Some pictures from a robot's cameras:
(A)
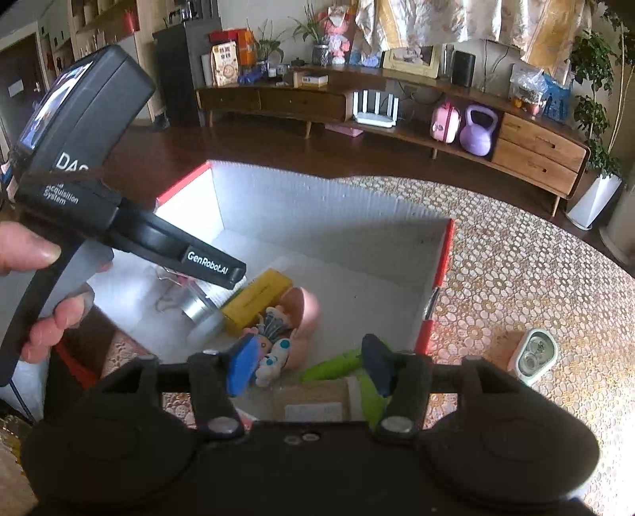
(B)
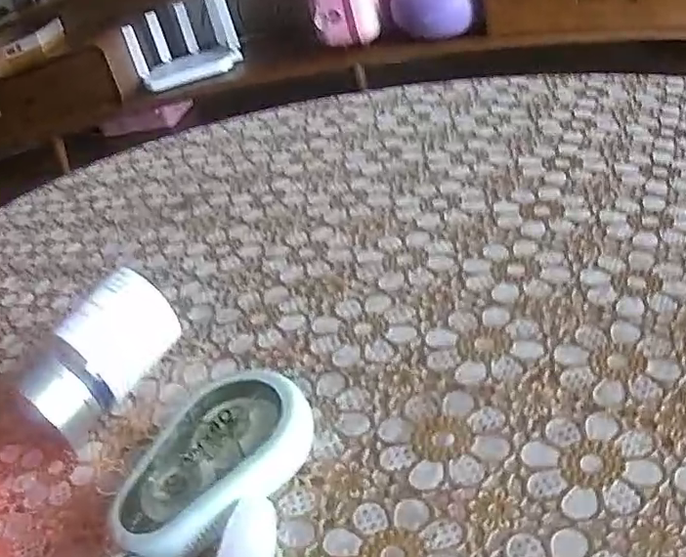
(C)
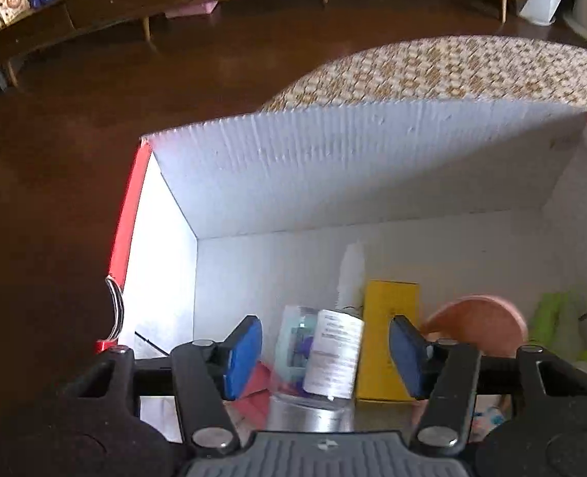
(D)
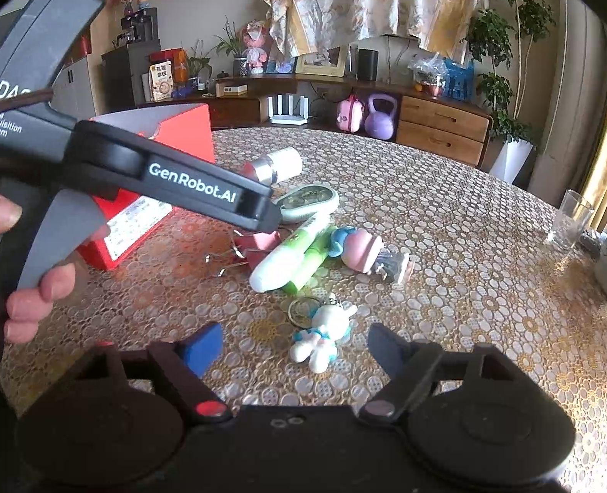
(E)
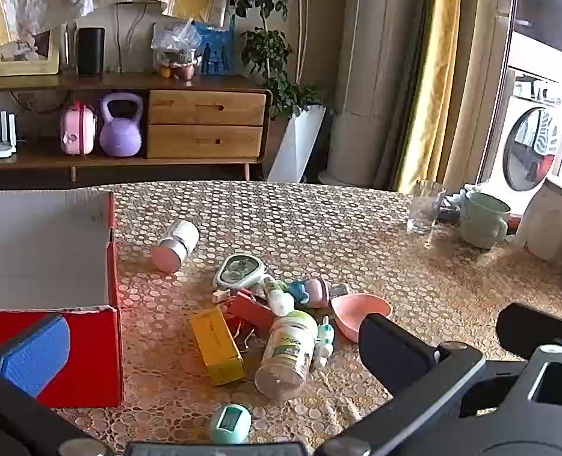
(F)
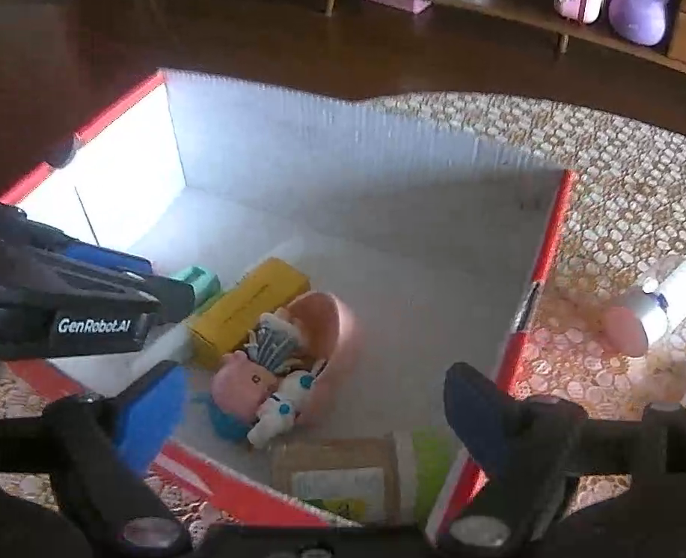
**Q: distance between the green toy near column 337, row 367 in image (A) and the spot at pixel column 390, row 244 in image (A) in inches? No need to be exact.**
5 inches.

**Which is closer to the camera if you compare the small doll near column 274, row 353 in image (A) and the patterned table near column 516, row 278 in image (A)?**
The small doll.

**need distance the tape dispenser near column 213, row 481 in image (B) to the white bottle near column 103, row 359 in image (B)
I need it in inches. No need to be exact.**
3 inches.

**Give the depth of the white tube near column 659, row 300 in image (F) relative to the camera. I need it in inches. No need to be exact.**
12 inches.

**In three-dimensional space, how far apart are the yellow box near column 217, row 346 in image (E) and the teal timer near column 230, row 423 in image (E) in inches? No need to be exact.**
3 inches.

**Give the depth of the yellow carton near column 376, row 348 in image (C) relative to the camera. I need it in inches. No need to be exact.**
8 inches.

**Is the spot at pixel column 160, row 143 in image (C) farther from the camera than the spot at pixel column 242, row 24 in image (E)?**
No.

